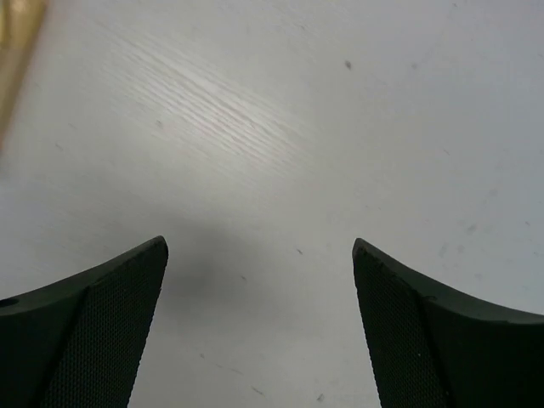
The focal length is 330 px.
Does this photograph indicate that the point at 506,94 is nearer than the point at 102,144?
No

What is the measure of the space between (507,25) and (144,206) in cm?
42.1

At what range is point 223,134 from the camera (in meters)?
0.30

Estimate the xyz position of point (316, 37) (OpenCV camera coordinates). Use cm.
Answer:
(4.2, -16.1, 31.1)

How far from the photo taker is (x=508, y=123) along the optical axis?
0.37m

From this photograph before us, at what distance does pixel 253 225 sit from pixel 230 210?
1.06 inches

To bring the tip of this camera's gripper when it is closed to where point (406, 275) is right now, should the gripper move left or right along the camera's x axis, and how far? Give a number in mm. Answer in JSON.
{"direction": "right", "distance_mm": 48}

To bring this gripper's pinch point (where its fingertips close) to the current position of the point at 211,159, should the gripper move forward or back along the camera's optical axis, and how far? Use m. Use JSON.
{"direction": "forward", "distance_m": 0.155}

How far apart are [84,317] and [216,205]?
0.748ft

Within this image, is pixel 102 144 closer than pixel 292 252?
Yes

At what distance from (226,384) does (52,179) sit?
0.832 ft

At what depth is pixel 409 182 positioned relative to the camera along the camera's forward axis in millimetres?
354

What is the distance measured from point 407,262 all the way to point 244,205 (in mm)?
194

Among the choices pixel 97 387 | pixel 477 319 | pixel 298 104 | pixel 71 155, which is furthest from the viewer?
pixel 298 104

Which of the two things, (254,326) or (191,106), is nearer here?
(191,106)

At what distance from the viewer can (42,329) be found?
7.0cm

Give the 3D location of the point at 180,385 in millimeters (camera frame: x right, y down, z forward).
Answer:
(-91, 174, 326)

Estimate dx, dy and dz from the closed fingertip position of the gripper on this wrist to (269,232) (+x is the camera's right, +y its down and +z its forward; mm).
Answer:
(4, 6, 177)

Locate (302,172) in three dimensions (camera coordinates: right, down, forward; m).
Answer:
(0.029, -0.035, 0.326)

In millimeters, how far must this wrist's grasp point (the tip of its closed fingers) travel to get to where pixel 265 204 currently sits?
174

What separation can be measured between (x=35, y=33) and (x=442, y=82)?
0.38 meters

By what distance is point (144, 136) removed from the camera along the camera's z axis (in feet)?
0.95

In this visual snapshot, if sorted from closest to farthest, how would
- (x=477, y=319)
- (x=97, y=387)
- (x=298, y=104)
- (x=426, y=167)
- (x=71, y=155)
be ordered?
(x=477, y=319) < (x=97, y=387) < (x=71, y=155) < (x=298, y=104) < (x=426, y=167)

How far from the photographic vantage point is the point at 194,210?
307mm

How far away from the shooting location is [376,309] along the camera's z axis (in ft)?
0.38

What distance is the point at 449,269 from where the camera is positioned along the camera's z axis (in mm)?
382

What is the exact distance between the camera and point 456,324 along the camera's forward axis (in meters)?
0.07
